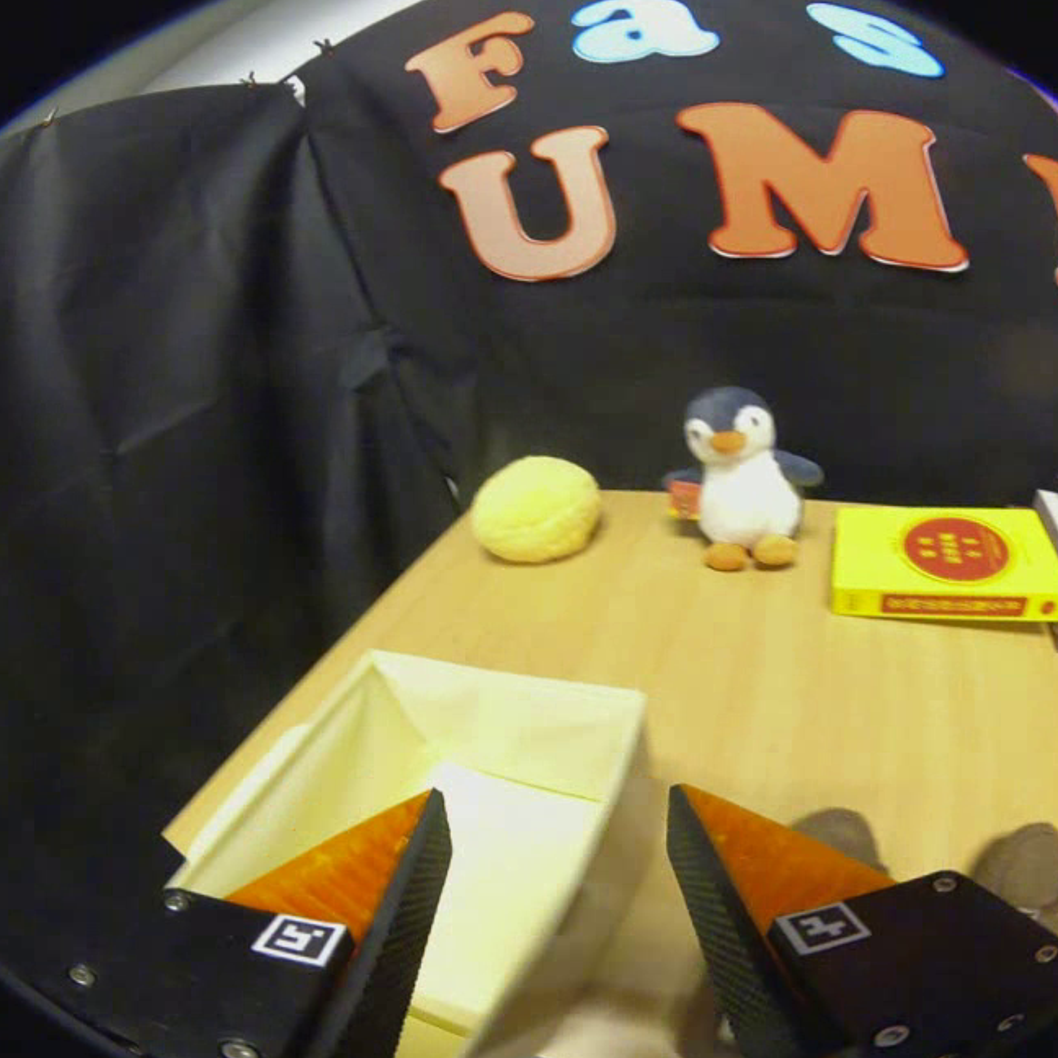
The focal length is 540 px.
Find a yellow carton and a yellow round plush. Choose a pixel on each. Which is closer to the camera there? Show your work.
Yellow carton: at (933, 562), depth ≈ 45.0 cm
Yellow round plush: at (534, 505), depth ≈ 64.2 cm
Depths: 45.0 < 64.2
Closer: yellow carton
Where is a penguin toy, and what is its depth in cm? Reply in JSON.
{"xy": [751, 477], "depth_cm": 56.5}
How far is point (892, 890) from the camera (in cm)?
6.9
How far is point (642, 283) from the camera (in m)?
0.672
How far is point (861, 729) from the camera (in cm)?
37.7
